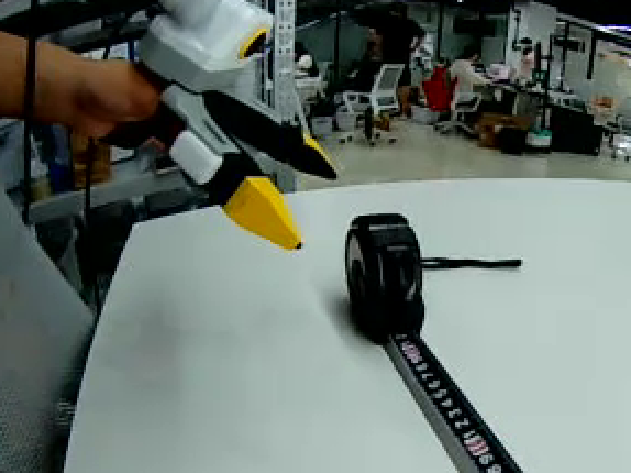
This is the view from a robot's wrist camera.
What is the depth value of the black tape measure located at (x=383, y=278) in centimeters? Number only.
33.2
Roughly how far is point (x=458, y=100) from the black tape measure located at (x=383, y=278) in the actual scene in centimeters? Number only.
520.0
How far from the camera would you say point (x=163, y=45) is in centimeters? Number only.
27.7
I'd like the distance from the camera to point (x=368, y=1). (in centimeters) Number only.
581.6
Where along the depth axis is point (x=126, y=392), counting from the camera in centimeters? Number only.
31.3
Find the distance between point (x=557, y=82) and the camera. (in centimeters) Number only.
507.3
